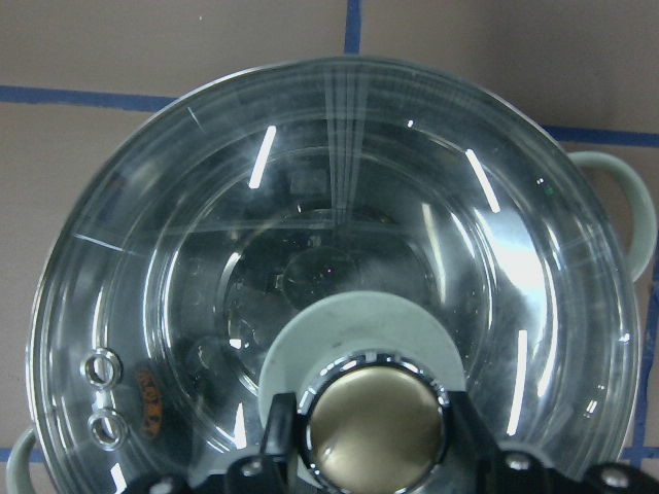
Comparing how far the surface at column 560, row 271 and the surface at column 594, row 65 are from the camera, the farther is the surface at column 594, row 65.
Of the surface at column 462, row 456 and the surface at column 119, row 227, the one with the larger depth is the surface at column 119, row 227.
Seen from the camera, the surface at column 538, row 185 lies at a depth of twenty-one centimetres.
Comparing the surface at column 302, row 82 with the surface at column 18, row 175, the object at greater depth is the surface at column 18, row 175.
The segment joining the surface at column 119, row 227 and the surface at column 560, row 271 has a length of twenty centimetres.
